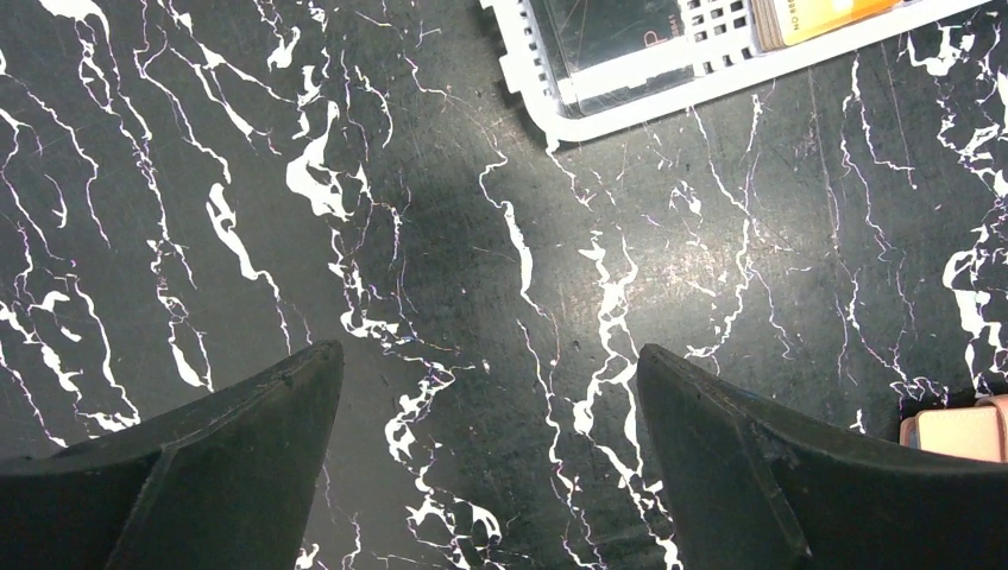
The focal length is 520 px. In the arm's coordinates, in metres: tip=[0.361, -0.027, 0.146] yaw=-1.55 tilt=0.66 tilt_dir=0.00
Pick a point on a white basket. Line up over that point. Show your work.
White basket: pixel (739, 68)
Spot straight below the gripper: (487, 271)
Gap right in the picture ≈ 0.106 m
Gap up in the picture ≈ 0.094 m
Picture right, in the arm's axes = (cos(yaw), sin(yaw)) = (cos(-1.55), sin(-1.55)) = (0.021, -1.000)
Picture up, in the arm's axes = (-sin(yaw), cos(yaw)) = (1.000, 0.021)
Move = gap right * picture right + gap up * picture up = 0.106 * (0.021, -1.000) + 0.094 * (1.000, 0.021) = (0.096, -0.104) m
New position = tip + move = (0.361, -0.027) + (0.096, -0.104) = (0.457, -0.131) m
Length of the move = sqrt(0.096^2 + (-0.104)^2) = 0.142 m
Already lined up (within 0.02 m)? 0.142 >= 0.02, so no
